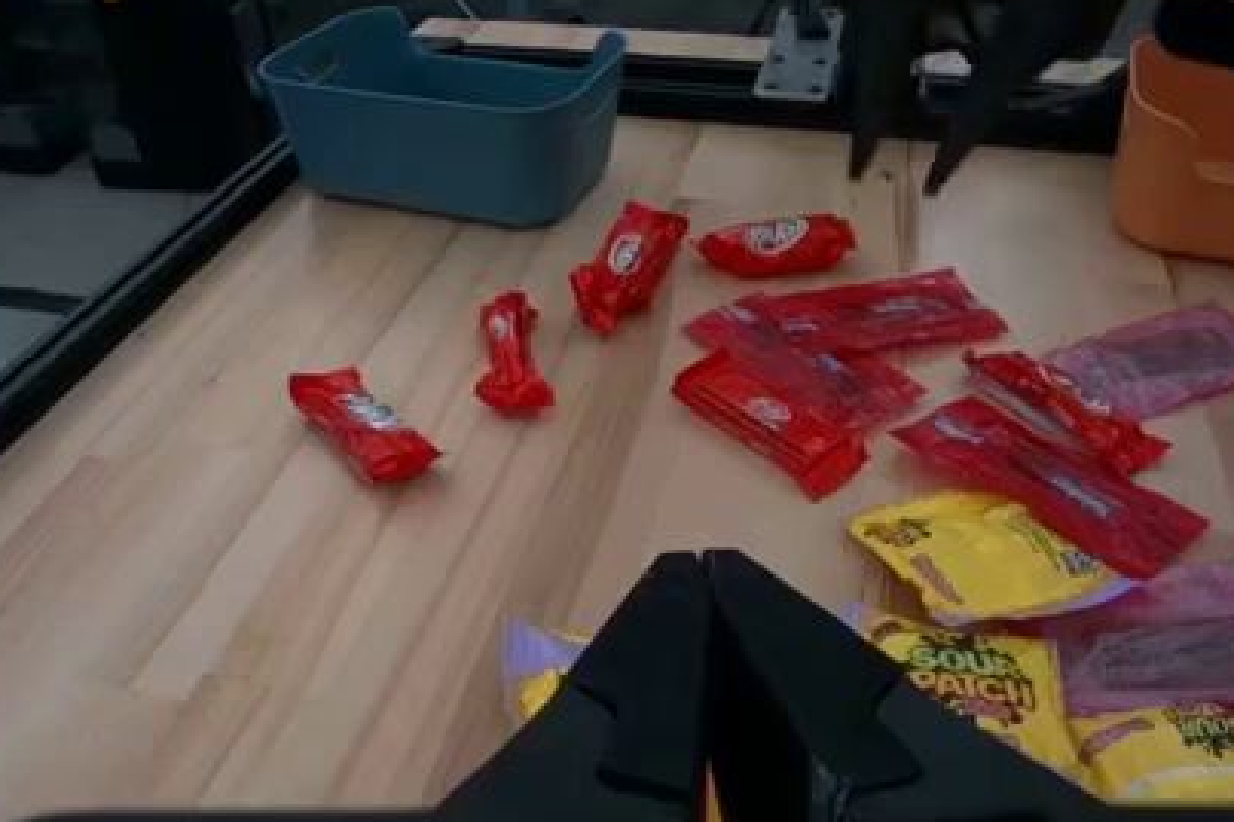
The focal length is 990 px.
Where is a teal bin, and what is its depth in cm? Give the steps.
Position in the image: (465, 139)
Edge pixels: (270, 97), (613, 134)
Apparent span = sqrt((613 - 270)**2 + (134 - 97)**2) = 345 px
Actual span ~ 20.2 cm
Distance = focal length * actual span / apparent span = 990 * 20.2 / 345 = 58.0 cm
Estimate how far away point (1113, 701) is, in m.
0.322
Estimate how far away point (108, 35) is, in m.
2.254
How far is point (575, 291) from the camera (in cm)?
50.4
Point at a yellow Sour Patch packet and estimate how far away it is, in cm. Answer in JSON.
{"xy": [991, 673], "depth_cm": 31.1}
